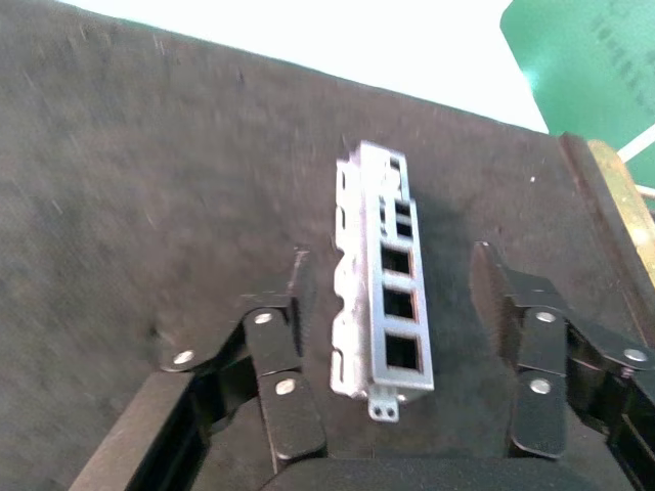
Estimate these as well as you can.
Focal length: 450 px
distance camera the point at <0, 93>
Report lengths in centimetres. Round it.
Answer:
19
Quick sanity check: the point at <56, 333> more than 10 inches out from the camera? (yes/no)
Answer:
no
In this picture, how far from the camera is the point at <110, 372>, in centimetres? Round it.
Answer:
16
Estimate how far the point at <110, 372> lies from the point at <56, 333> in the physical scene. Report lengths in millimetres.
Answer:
22
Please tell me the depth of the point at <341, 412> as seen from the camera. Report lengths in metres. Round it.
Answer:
0.18
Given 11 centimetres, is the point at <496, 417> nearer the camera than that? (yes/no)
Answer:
no
